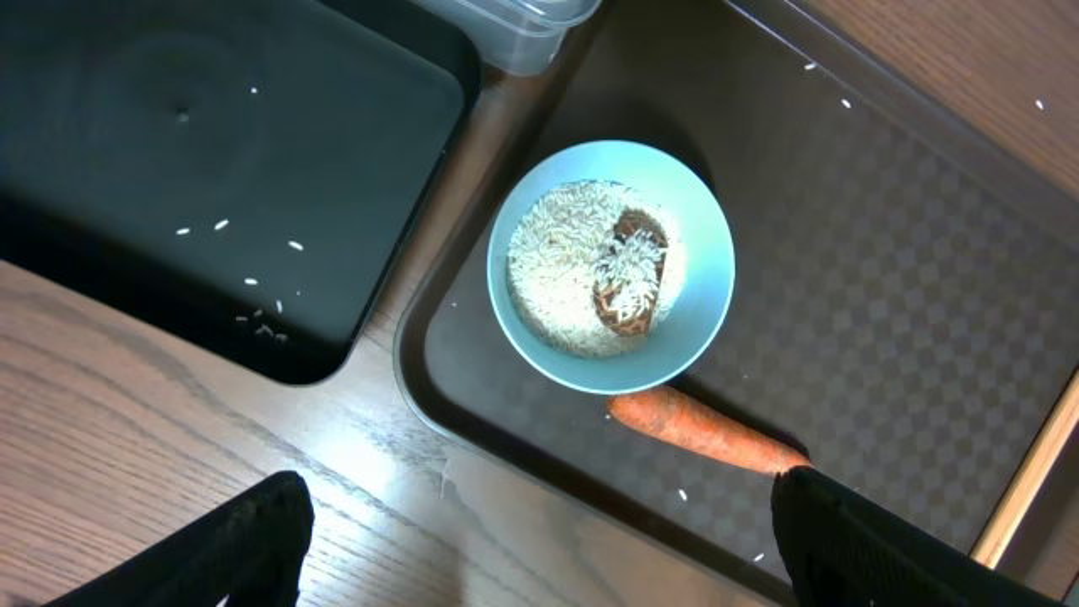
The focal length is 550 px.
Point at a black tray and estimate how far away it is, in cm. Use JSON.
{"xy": [894, 353], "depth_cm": 33.1}
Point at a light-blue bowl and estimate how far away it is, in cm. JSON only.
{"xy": [628, 162], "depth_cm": 27.5}
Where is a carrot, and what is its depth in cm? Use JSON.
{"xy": [658, 412], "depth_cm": 28.4}
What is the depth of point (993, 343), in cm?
33.9
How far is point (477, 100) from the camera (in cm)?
29.5
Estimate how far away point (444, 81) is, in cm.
29.1
